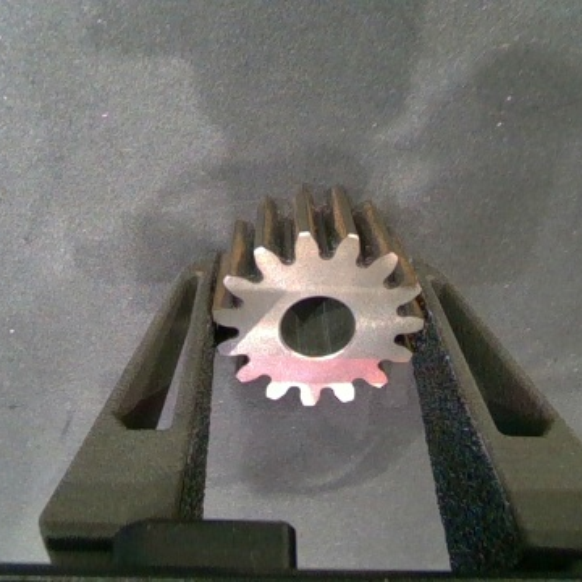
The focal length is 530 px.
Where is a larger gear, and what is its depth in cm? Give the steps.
Pixel: (317, 290)
Edge pixels: (214, 306), (417, 285)
Apparent size = sqrt((417 - 214)^2 + (306 - 285)^2) = 204 px
True size: about 4.1 cm
Depth = focal length * true size / apparent size = 530 * 4.1 / 204 = 10.7 cm
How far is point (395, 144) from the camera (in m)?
0.112
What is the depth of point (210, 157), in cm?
11.3
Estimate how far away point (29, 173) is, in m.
0.114
